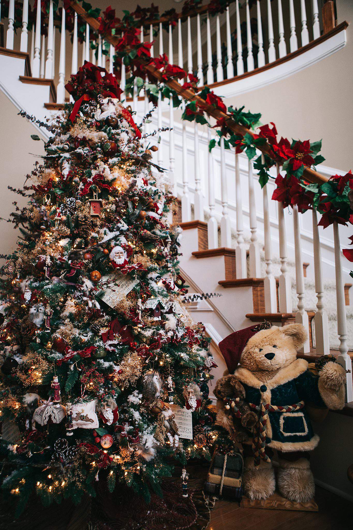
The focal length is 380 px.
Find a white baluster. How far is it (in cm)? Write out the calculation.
Location: (268, 257)
Edge pixels: (262, 155), (271, 311)
Size in pixels = sqrt((271 - 262)^2 + (311 - 155)^2) = 156 px
Actual size ≈ 81.4 cm
Distance from the camera = focal length * actual size / size in pixels = 380 * 81.4 / 156 = 198.3 cm
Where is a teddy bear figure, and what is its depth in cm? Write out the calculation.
Location: (281, 406)
Edge pixels: (270, 324), (289, 499)
Size in pixels = sqrt((289 - 270)^2 + (499 - 324)^2) = 176 px
Actual size ≈ 75.8 cm
Distance from the camera = focal length * actual size / size in pixels = 380 * 75.8 / 176 = 163.7 cm
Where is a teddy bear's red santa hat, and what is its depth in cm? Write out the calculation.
Location: (238, 344)
Edge pixels: (224, 360), (265, 320)
Size in pixels = sqrt((265 - 224)^2 + (360 - 320)^2) = 57 px
Actual size ≈ 26.5 cm
Distance from the camera = focal length * actual size / size in pixels = 380 * 26.5 / 57 = 176.7 cm
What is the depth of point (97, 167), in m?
1.788
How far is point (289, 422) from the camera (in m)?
1.628
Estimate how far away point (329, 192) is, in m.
1.681
